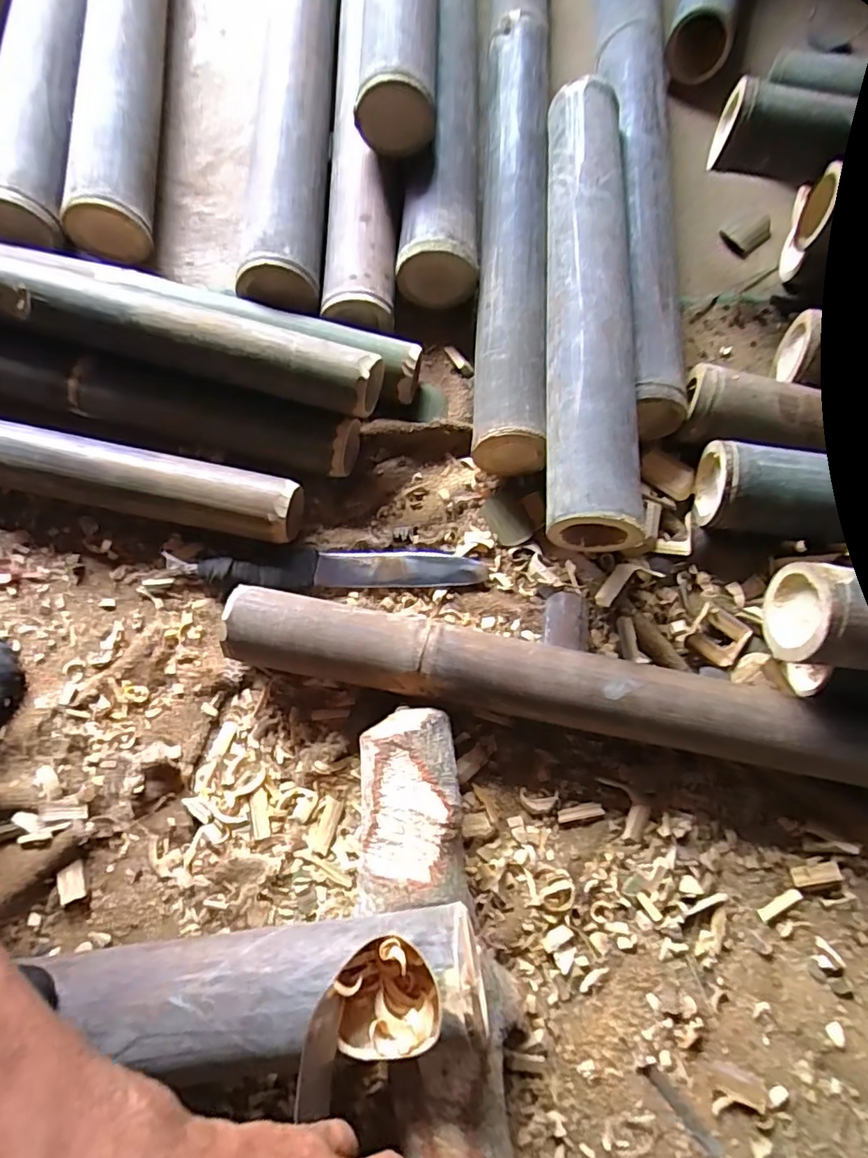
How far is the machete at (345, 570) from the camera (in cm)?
50.8
